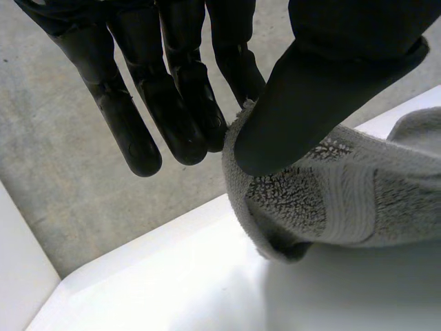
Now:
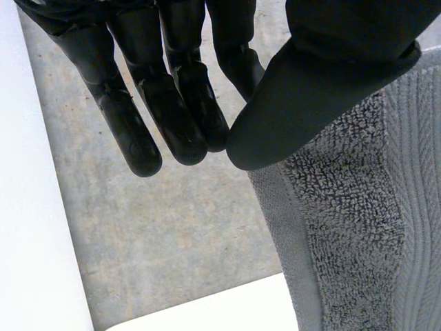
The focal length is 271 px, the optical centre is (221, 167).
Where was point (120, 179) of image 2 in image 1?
[47, 113]
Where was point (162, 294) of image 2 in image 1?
[125, 227]
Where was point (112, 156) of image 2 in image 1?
[30, 87]
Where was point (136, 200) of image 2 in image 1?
[72, 133]
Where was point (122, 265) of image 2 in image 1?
[74, 206]
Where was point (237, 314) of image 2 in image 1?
[200, 224]
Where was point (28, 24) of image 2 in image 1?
out of view
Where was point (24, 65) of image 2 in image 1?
out of view
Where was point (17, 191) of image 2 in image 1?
out of view
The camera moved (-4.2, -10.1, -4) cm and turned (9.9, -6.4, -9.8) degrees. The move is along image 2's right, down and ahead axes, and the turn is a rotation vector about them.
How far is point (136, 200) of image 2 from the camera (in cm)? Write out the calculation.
In image 1: (72, 133)
Lens distortion: small
Without the rotation = (72, 133) rotated by (-9.9, 6.4, 9.8) degrees = (114, 160)
Shift in y = 160 - 200 = -40 px
Pixels from centre = 160 - 167 = -7 px
Depth = (focal length * move down - pixels from centre * move ahead) / shift = (271 * (-10.1) - (-7) * (-4)) / (-40) = (-2737.1 - 28) / (-40) = -2765.1 / (-40) = 69.1 cm
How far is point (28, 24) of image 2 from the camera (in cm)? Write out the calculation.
In image 1: out of view, so can't triangulate
Estimated depth: about 68.5 cm
